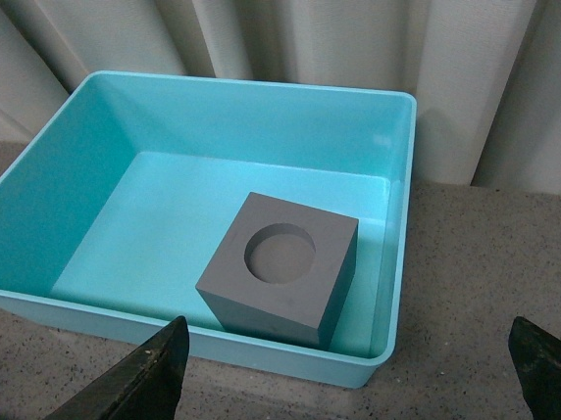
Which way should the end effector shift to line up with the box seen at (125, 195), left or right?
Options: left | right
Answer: left
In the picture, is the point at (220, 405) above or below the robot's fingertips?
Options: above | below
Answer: below
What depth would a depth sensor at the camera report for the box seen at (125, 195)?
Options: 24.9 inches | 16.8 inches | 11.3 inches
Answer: 16.8 inches
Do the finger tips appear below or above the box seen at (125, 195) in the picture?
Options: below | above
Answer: below
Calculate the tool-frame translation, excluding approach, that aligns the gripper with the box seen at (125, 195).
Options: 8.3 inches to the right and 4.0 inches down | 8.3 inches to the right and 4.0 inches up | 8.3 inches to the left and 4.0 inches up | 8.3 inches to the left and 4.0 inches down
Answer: 8.3 inches to the left and 4.0 inches down
